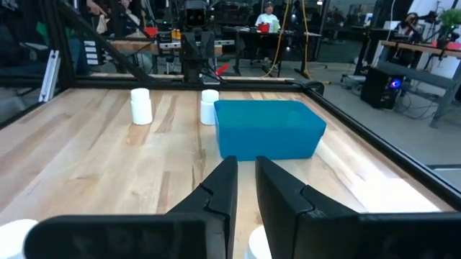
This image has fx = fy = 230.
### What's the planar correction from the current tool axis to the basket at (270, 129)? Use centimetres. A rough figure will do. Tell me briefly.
Go 6 cm right and 8 cm down.

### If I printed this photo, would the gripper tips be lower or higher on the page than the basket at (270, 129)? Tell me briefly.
The gripper tips are lower in the photo.

